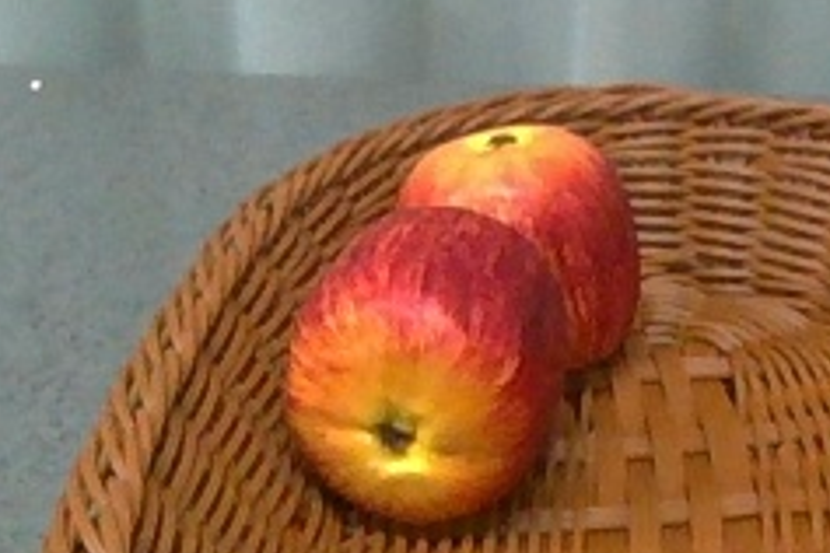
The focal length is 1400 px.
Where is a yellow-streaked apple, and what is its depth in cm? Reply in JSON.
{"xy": [432, 327], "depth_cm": 30.9}
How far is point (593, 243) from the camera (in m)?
0.37
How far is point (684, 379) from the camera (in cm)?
40.2
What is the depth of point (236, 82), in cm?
65.9
